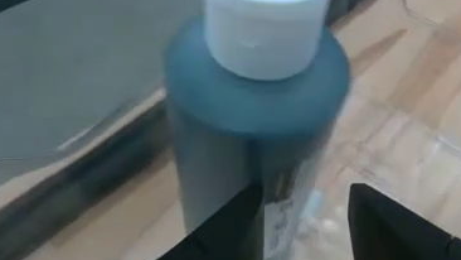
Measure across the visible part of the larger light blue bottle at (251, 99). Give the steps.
Physical size ~ 4.3 cm
Edges: (165, 68), (331, 129)
Apparent size = sqrt((331 - 165)**2 + (129 - 68)**2) = 177 px
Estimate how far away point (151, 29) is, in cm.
154.8
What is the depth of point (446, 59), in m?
0.327
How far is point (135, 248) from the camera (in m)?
0.209
